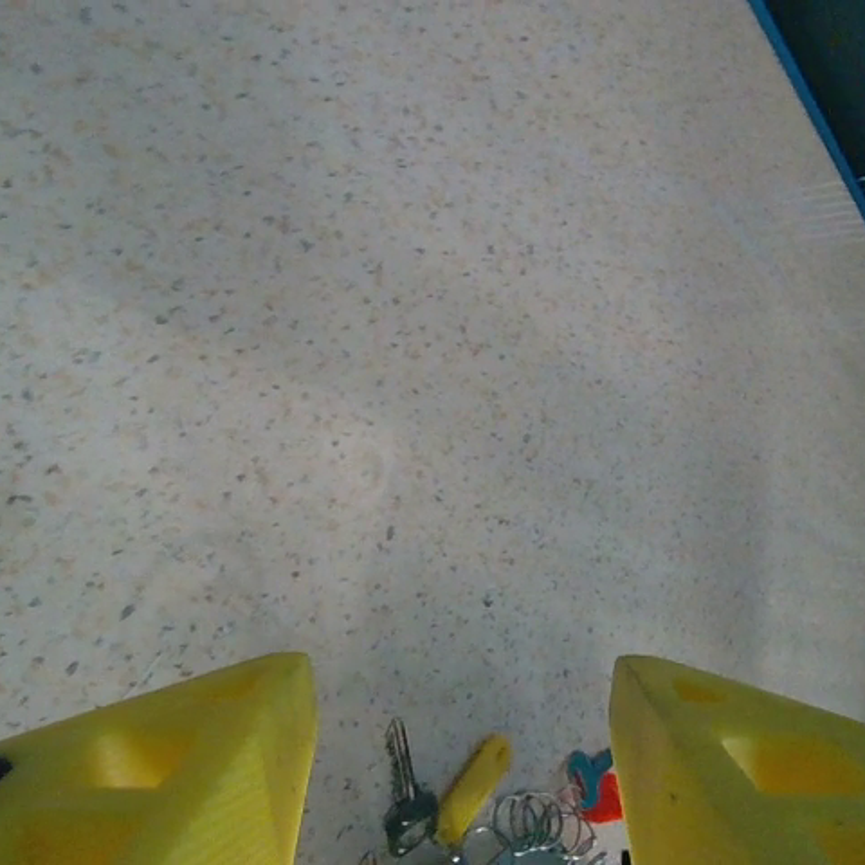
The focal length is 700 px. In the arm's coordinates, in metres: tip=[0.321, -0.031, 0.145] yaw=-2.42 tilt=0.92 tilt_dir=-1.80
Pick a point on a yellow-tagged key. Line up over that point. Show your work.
Yellow-tagged key: pixel (485, 766)
Going straight down, the gripper lands at: (97, 563)
Offset right in the picture ≈ 0.153 m
Offset up in the picture ≈ -0.104 m
Picture right, in the arm's axes = (cos(yaw), sin(yaw)) = (cos(-2.42), sin(-2.42)) = (-0.751, -0.661)
Picture up, in the arm's axes = (-sin(yaw), cos(yaw)) = (0.661, -0.751)
Move = offset right * picture right + offset up * picture up = 0.153 * (-0.751, -0.661) + (-0.104) * (0.661, -0.751) = (-0.184, -0.023) m
New position = tip + move = (0.321, -0.031) + (-0.184, -0.023) = (0.137, -0.054) m
Length of the move = sqrt((-0.184)^2 + (-0.023)^2) = 0.185 m
Lined up already (within 0.02 m)? 0.185 >= 0.02, so no
